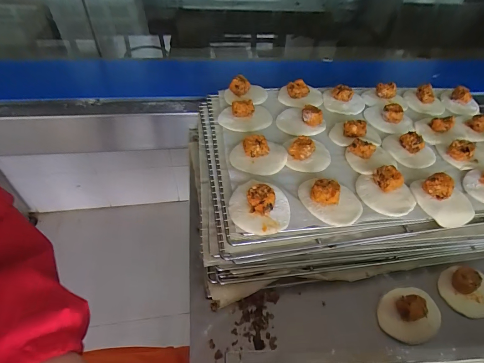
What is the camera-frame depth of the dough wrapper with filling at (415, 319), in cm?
46.6
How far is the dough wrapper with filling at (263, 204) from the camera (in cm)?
45.5
